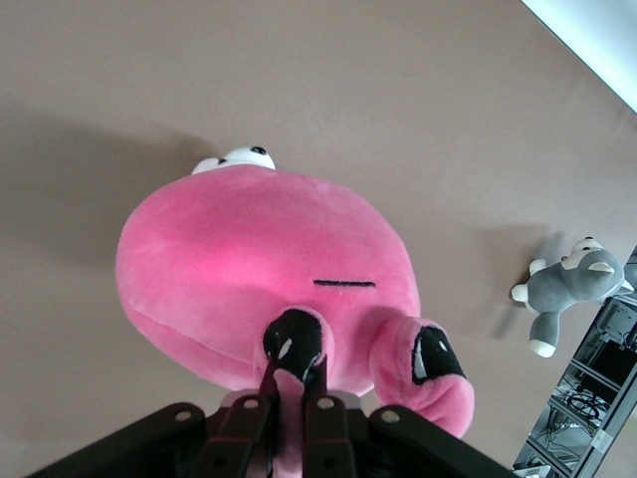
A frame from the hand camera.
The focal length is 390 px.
What's the z-distance of the surface at <233, 228> from the camera in mm? Tell me briefly.
About 198 millimetres.
Estimate the distance that separates the surface at <488, 41> and the surface at <598, 101>. (Unit: mm) Tell me briefly.
I'd say 352 millimetres.
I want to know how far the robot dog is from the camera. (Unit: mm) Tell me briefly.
The camera can't see the robot dog from here.
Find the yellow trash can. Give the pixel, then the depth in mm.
I don't see the yellow trash can anywhere in the frame.
